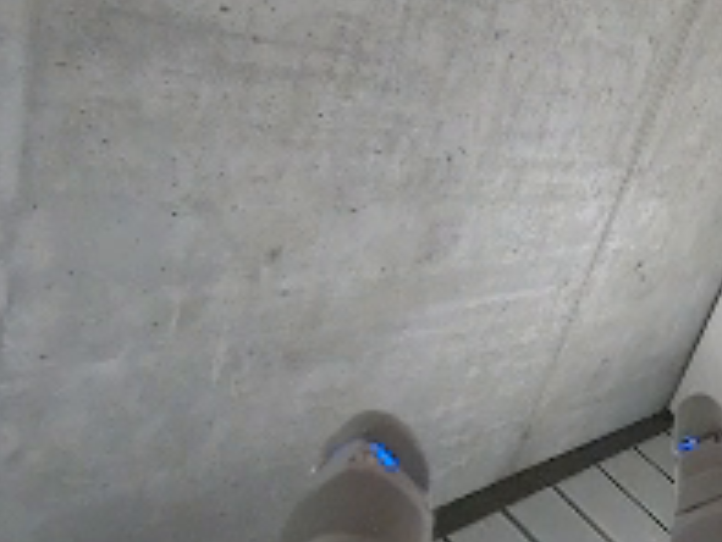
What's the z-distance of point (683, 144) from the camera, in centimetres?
183.6 centimetres
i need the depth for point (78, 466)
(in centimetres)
137.2 centimetres
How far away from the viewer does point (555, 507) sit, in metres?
2.072 metres
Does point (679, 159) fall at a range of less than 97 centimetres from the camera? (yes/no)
no
